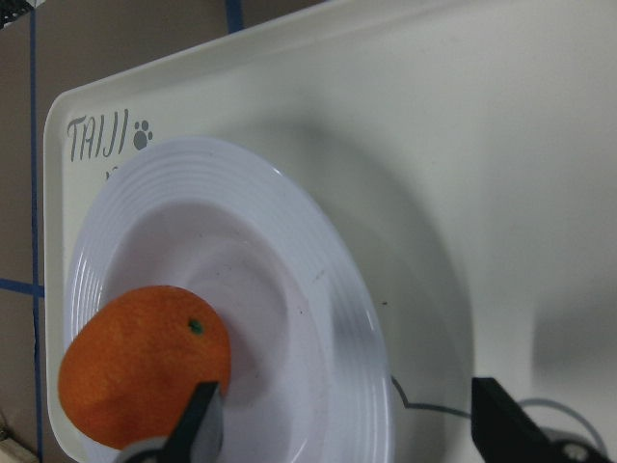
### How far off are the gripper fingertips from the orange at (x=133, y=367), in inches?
3.7

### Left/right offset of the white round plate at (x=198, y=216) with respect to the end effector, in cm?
6.8 to the left

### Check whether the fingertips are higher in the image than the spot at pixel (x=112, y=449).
yes

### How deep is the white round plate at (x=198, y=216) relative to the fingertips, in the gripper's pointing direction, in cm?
6.6

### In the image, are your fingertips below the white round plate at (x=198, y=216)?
yes

